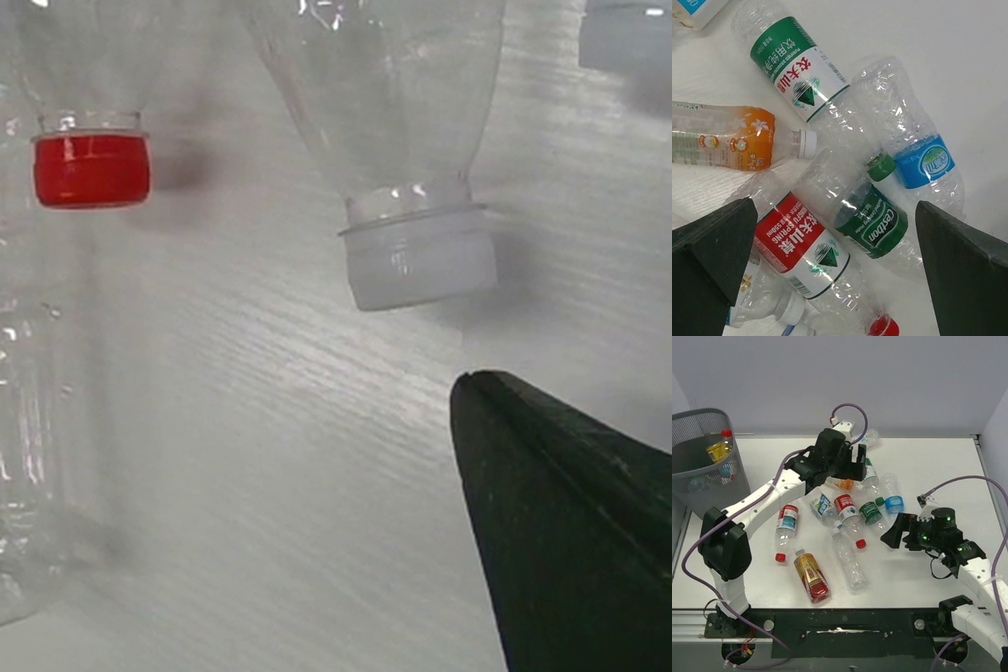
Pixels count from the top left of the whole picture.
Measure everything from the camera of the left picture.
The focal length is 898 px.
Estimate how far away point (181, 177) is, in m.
0.274
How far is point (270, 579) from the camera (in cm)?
26.3
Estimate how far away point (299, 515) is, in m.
0.257
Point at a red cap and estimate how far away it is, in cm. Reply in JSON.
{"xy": [90, 166], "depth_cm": 24.2}
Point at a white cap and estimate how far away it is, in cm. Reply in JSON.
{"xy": [415, 258], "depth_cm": 19.3}
